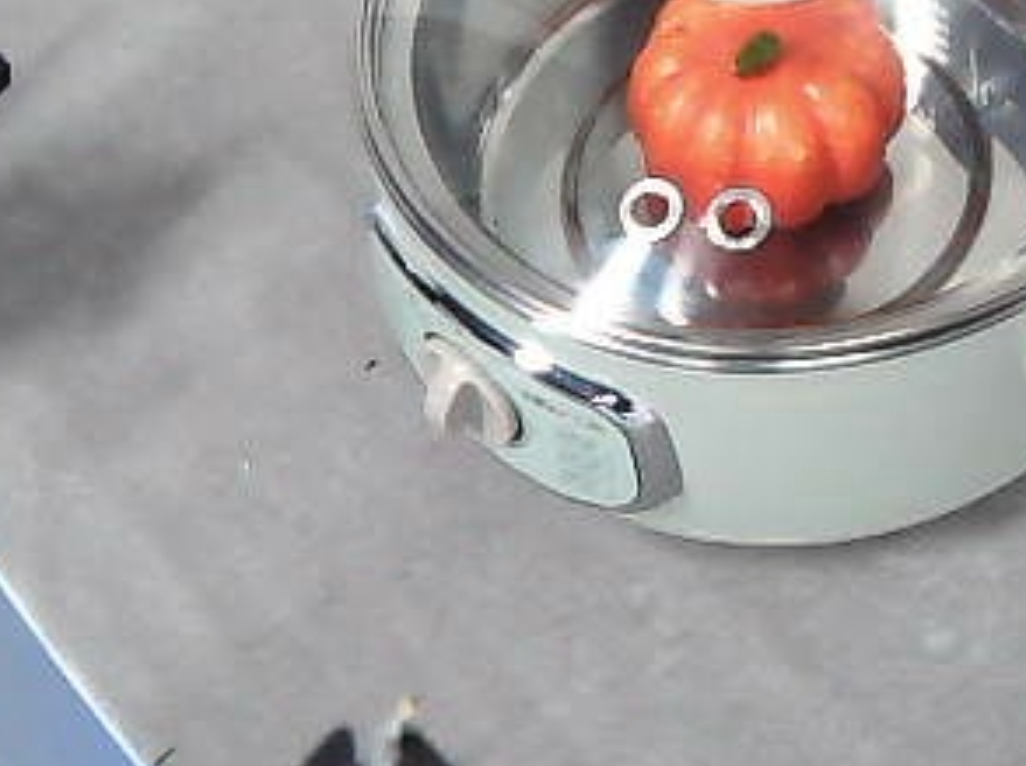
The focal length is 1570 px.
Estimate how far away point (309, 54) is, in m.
0.636
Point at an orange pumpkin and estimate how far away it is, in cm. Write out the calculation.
Position in the image: (779, 99)
Endpoints: (628, 116), (901, 104)
Span in the image = √((901 - 628)² + (116 - 104)²) = 273 px
Physical span ≈ 7.9 cm
Distance from the camera = focal length × physical span / span in the image = 1570 × 7.9 / 273 = 45.4 cm
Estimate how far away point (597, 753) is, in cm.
49.4
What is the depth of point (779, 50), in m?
0.450
